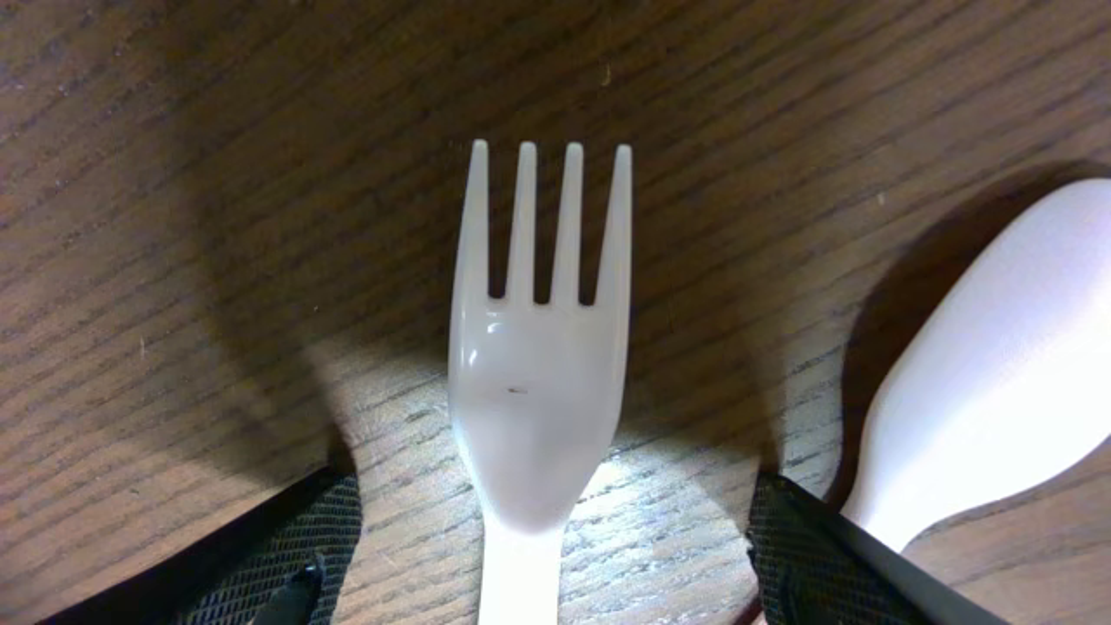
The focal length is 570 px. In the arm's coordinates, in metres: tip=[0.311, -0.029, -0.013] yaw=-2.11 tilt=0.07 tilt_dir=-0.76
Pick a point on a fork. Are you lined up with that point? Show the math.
Fork: at (539, 353)
Going straight down, the gripper lands at: (549, 505)
Error right in the picture ~ -0.002 m
Error up in the picture ~ 0.029 m
Picture right, in the arm's axes = (cos(yaw), sin(yaw)) = (cos(-2.11), sin(-2.11)) = (-0.513, -0.858)
Picture up, in the arm's axes = (-sin(yaw), cos(yaw)) = (0.858, -0.513)
Move = error right * picture right + error up * picture up = -0.002 * (-0.513, -0.858) + 0.029 * (0.858, -0.513) = (0.026, -0.013) m
Goal = tip + move = (0.311, -0.029) + (0.026, -0.013) = (0.337, -0.042) m
Length of the move = sqrt(0.026**2 + (-0.013)**2) = 0.029 m
Lined up (within 0.02 m)? 0.029 >= 0.02, so no
